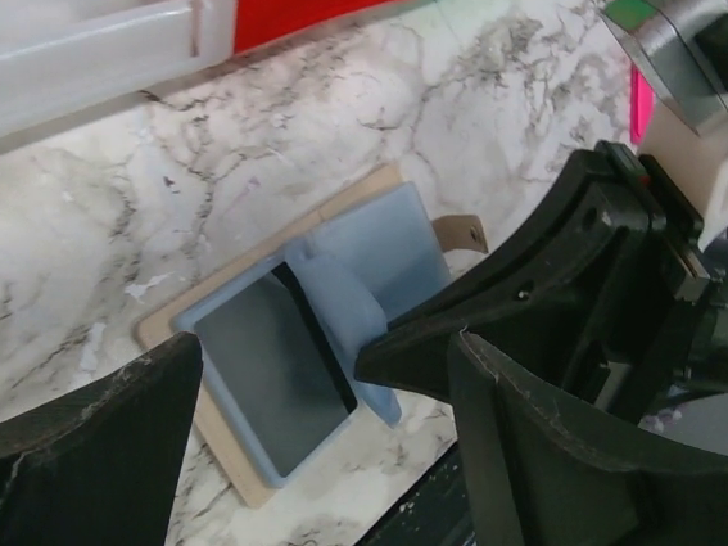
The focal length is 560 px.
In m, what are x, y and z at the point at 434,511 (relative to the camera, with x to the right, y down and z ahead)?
(0.042, 0.143, 0.333)

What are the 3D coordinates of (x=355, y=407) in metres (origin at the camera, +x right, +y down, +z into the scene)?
(-0.005, 0.068, 0.282)

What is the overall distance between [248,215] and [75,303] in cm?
8.1

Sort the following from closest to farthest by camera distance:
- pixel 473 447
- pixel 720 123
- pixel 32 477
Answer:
pixel 32 477
pixel 473 447
pixel 720 123

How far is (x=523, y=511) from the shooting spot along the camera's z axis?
8.7 cm

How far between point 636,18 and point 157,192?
17.8cm

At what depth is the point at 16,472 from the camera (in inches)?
2.48

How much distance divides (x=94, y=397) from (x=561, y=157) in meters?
0.380

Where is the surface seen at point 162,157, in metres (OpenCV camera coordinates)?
(-0.083, -0.047, 0.225)

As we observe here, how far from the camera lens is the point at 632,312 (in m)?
0.182

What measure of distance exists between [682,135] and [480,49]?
20.0 centimetres

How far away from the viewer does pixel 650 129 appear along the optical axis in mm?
192

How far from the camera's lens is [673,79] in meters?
0.151

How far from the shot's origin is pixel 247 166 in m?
0.250

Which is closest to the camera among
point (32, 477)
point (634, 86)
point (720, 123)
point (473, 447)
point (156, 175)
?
point (32, 477)

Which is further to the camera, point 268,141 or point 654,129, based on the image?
point 268,141

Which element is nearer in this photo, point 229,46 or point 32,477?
point 32,477

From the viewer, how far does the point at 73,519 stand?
0.077 meters

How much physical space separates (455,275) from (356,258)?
0.082 meters

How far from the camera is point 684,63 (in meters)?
0.149

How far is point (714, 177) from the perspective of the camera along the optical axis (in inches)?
6.32

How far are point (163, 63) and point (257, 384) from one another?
13.6 cm

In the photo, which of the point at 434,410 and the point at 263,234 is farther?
the point at 434,410
